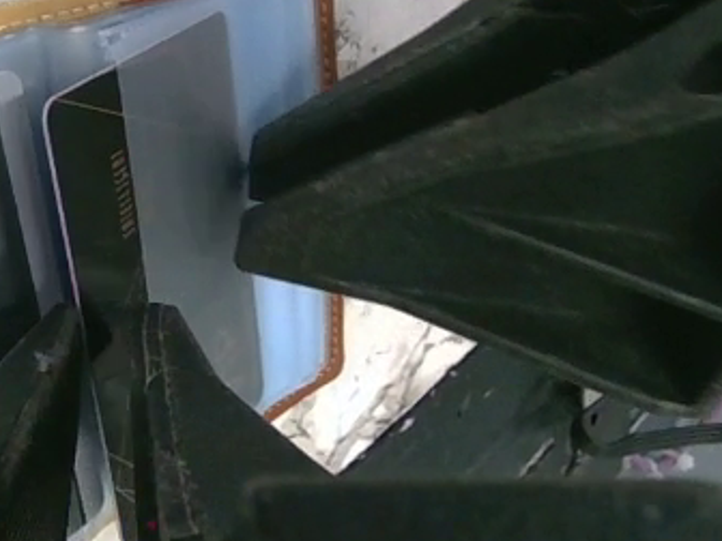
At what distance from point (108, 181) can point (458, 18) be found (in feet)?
0.212

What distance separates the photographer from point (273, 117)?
18.3 centimetres

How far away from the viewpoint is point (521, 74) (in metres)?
0.163

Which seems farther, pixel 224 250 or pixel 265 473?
pixel 224 250

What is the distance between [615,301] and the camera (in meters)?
0.167

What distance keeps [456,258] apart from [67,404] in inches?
2.73

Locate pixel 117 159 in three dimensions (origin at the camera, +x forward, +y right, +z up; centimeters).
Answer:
(14.6, -3.9, 1.8)

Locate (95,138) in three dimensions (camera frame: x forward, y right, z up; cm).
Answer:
(14.1, -4.2, 2.1)

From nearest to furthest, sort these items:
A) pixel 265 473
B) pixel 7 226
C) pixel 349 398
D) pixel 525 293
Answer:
1. pixel 265 473
2. pixel 7 226
3. pixel 525 293
4. pixel 349 398

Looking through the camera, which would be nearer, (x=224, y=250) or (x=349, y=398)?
(x=224, y=250)

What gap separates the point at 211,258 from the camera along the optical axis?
17.4cm

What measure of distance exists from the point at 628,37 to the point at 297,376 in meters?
0.102

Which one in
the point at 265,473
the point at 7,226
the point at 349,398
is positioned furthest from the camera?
the point at 349,398

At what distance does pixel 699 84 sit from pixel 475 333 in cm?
5.6

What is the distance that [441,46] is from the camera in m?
0.159

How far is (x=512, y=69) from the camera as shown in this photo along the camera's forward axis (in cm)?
16.2

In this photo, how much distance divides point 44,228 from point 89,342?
0.021 m

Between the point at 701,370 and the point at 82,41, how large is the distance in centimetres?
11.2

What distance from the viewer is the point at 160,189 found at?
0.514ft

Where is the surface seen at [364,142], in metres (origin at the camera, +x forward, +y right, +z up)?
(0.170, 0.000, 0.023)

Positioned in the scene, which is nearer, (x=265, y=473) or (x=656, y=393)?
(x=265, y=473)

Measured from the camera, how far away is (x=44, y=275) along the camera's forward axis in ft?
0.472

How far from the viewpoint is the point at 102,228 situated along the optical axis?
14.6cm
